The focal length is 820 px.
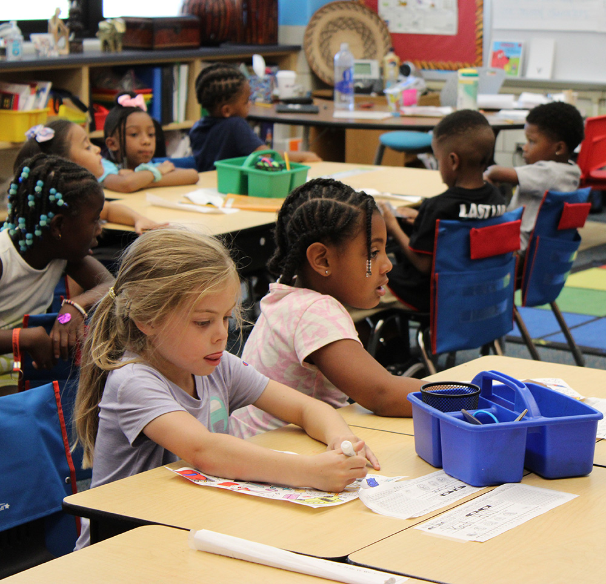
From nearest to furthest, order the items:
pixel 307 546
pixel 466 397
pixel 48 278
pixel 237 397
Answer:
pixel 307 546
pixel 466 397
pixel 237 397
pixel 48 278

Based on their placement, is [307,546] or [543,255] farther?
[543,255]

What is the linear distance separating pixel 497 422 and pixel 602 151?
12.1 feet

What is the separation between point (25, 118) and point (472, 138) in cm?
256

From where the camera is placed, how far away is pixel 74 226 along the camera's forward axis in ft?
6.42

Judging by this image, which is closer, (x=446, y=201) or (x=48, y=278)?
(x=48, y=278)

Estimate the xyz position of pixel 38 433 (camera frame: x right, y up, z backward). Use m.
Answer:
(-0.43, -0.23, -1.33)

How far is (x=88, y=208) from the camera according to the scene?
6.45ft

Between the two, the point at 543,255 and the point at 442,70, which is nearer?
the point at 543,255

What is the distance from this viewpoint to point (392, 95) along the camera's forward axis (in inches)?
195

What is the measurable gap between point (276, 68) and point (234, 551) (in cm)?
538

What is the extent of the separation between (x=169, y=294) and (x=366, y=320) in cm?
167

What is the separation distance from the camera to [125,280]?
52.6 inches

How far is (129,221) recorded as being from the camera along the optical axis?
2.61 m

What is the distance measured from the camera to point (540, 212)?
2820 millimetres

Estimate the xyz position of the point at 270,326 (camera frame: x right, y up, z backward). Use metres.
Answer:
(-0.06, -0.07, -1.58)

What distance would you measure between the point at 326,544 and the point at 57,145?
2.16 m

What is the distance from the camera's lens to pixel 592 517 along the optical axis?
1.05 metres

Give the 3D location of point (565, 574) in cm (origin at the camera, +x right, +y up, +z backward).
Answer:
(29, -31, -90)

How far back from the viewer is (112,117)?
11.1ft

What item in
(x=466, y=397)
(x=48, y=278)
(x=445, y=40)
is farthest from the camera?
(x=445, y=40)

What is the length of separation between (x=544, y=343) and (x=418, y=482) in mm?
2466

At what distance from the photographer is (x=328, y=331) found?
1.49m
